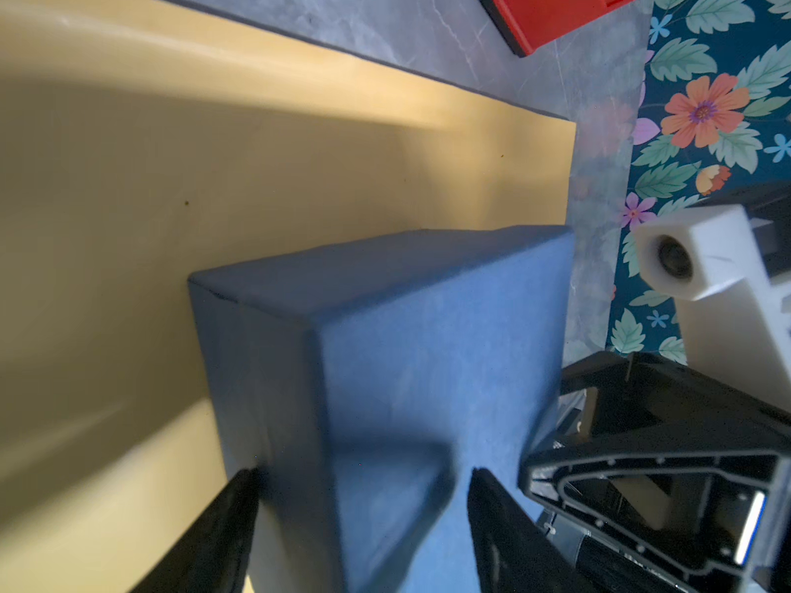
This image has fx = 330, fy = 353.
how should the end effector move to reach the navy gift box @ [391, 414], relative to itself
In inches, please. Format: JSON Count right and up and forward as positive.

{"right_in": 0.2, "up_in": 1.3, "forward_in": -0.3}

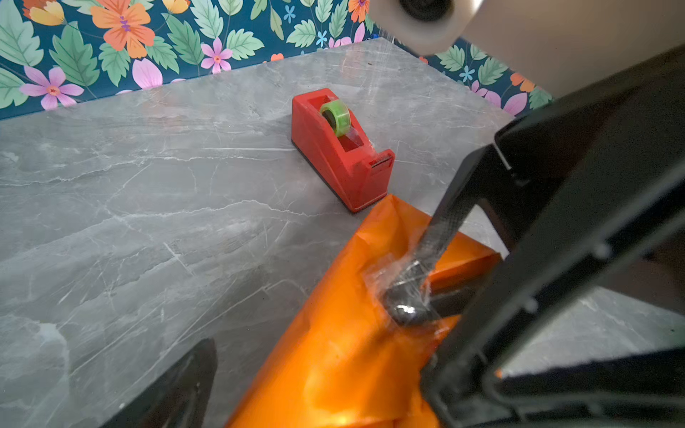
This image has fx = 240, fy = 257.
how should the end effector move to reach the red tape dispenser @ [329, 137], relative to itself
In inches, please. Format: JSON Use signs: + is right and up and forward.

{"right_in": -0.1, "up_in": 1.4, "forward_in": 9.0}

